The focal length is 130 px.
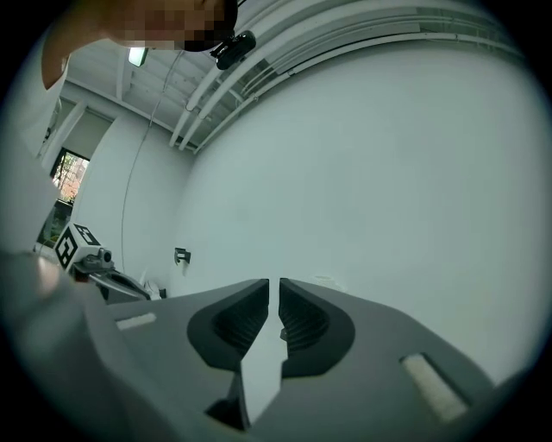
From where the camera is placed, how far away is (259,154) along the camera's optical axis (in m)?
0.692

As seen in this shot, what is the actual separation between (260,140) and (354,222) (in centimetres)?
72.7

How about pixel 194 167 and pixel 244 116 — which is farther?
pixel 194 167

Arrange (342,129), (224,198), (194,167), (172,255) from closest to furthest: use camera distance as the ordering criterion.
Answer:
1. (342,129)
2. (224,198)
3. (172,255)
4. (194,167)

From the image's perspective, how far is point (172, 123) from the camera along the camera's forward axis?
5.104 feet

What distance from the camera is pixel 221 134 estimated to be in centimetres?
143.7

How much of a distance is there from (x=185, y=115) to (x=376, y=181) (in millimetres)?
1950

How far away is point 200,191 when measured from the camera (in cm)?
119.6

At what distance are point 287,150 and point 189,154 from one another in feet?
7.482

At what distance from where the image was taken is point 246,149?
0.816 meters

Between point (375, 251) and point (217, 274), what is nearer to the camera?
point (375, 251)

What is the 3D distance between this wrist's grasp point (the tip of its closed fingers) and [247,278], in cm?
44.9

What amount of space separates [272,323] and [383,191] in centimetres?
52.1

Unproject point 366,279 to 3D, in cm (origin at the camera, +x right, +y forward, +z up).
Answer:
(21.8, 25.7, -14.7)

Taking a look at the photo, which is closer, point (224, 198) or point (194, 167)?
point (224, 198)

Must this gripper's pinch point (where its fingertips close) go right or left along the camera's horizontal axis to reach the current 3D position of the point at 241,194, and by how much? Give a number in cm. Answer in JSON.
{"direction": "left", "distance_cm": 17.5}

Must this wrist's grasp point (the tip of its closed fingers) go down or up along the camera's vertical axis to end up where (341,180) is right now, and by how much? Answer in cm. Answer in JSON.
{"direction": "up", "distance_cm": 16.6}

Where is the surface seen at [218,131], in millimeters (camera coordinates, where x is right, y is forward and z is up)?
(-827, 1602, 1248)

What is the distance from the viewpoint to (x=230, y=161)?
0.924m

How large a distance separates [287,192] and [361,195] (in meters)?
0.259

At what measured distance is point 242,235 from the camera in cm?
58.4

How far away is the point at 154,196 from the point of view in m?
1.540

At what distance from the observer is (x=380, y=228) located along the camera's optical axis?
0.883 feet

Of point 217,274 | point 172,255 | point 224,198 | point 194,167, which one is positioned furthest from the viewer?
point 194,167

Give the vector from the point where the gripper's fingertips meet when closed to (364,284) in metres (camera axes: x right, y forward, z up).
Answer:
(0.219, 0.151, -0.107)

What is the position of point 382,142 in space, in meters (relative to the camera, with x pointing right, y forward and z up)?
(0.330, 0.303, 0.232)

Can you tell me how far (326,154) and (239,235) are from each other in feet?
1.644
